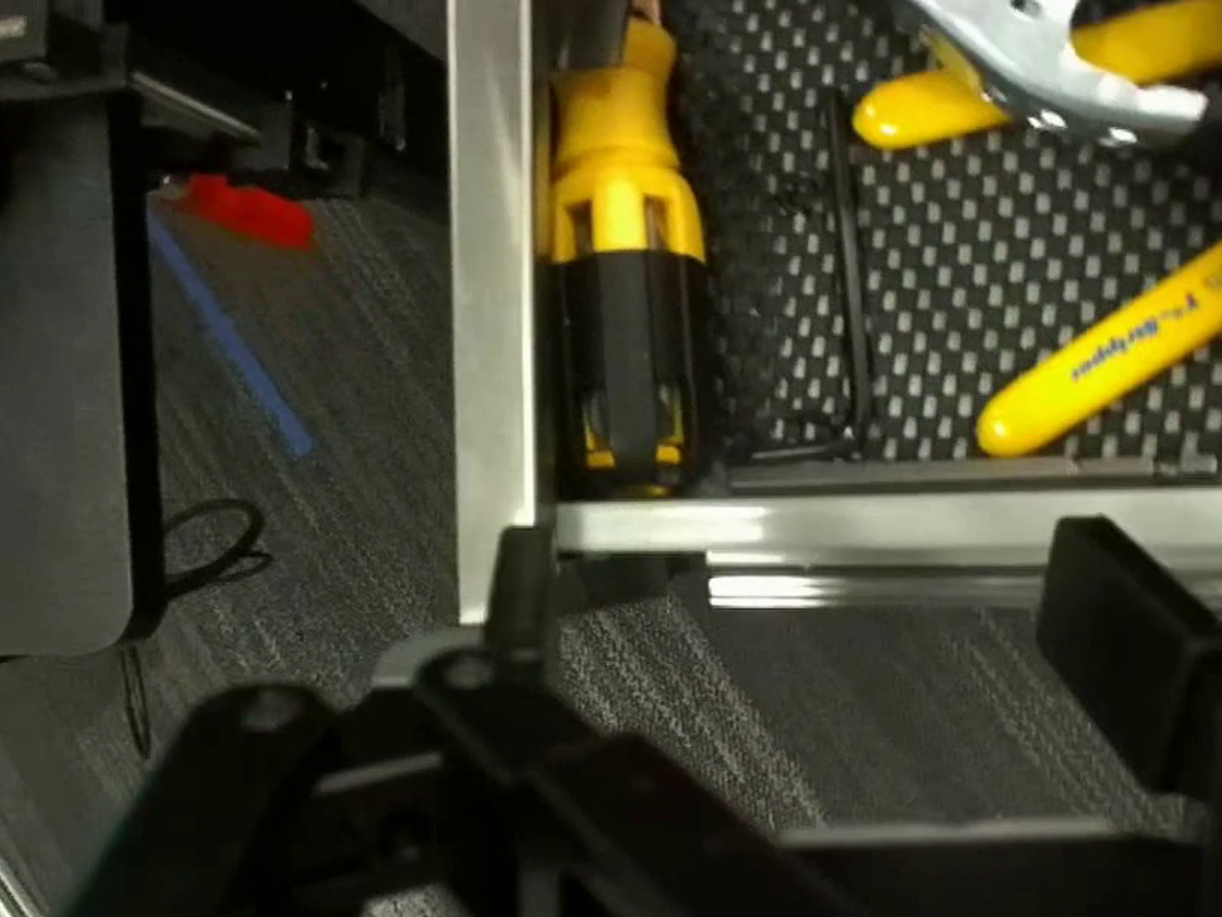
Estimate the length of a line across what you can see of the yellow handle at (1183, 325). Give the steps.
True size ≈ 1.6 cm
Edge pixels: (1157, 283), (1198, 348)
Size in pixels = √((1198 − 1157)² + (348 − 283)²) = 77 px
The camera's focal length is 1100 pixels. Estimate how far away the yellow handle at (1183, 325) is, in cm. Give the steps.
Depth = focal length × true size / size in pixels = 1100 × 1.6 / 77 = 22.9 cm
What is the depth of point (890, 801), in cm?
92.3
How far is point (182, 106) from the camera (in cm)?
34.0
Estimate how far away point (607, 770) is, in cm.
9.0
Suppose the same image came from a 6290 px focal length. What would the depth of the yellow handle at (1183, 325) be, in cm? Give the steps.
Depth = focal length × true size / size in pixels = 6290 × 1.6 / 77 = 130.7 cm
